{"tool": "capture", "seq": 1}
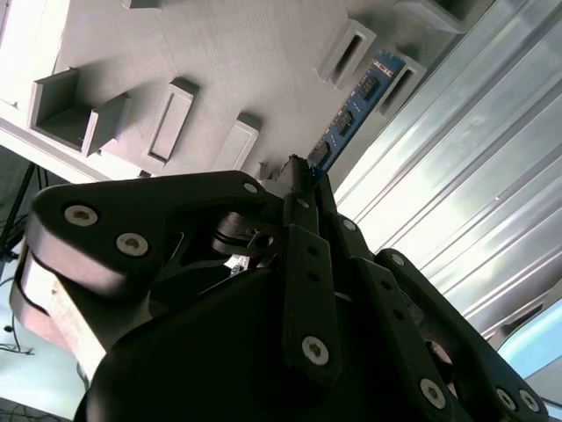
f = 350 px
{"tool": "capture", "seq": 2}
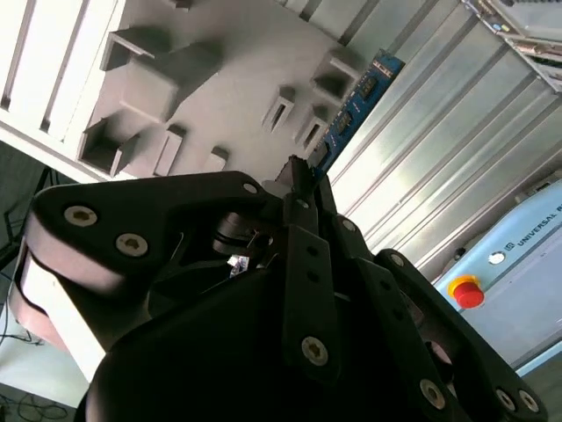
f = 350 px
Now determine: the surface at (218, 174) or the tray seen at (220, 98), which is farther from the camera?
the tray seen at (220, 98)
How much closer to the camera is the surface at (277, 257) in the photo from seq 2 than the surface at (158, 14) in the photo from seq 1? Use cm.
10.9 cm
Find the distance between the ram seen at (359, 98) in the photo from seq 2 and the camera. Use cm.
roughly 15.1 cm
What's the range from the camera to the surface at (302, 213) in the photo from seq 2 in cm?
roughly 12.0 cm
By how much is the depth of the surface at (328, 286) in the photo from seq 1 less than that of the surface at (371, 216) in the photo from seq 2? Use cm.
30.9 cm
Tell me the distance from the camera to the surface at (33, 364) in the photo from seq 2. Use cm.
roughly 174.9 cm
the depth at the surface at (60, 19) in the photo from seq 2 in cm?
roughly 30.2 cm
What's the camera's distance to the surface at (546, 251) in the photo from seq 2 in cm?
roughly 37.3 cm
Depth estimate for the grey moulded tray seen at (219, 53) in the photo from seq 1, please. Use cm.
roughly 21.6 cm
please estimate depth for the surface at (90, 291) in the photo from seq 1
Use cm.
roughly 7.1 cm
